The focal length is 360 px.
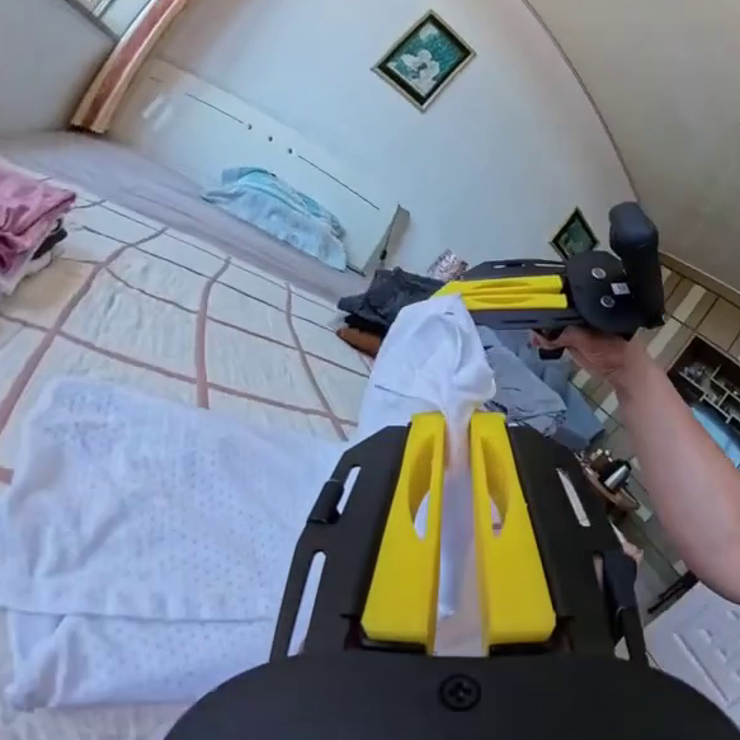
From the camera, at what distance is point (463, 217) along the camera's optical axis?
2784 millimetres

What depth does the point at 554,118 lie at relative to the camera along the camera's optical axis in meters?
2.450

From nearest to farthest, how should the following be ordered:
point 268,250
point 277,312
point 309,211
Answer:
1. point 277,312
2. point 268,250
3. point 309,211

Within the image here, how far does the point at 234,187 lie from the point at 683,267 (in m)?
4.912

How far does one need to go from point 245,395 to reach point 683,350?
4.561m

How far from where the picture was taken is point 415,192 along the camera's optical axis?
8.411 ft

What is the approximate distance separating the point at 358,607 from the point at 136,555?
23.2 cm

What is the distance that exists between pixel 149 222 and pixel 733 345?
16.072 feet

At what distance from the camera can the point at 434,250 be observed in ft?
9.376

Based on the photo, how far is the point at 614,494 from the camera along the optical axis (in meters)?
2.189

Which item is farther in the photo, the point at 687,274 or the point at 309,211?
the point at 687,274

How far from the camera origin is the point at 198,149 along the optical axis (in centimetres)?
187.2

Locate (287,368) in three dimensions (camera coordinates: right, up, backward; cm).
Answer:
(-15.1, 0.4, -65.5)

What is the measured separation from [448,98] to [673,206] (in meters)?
2.690

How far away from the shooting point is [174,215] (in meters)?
1.122

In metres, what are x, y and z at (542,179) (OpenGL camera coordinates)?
(1.456, 1.780, -2.758)

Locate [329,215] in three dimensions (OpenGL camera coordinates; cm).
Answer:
(-29.5, 102.3, -229.8)

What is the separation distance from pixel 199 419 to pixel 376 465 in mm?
290

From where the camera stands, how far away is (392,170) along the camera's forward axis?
2.426 meters

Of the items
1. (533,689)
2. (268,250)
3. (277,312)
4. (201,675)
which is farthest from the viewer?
(268,250)

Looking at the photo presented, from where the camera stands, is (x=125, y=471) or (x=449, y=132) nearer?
(x=125, y=471)

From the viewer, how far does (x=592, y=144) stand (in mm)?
2655

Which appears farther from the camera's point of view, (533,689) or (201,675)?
(201,675)
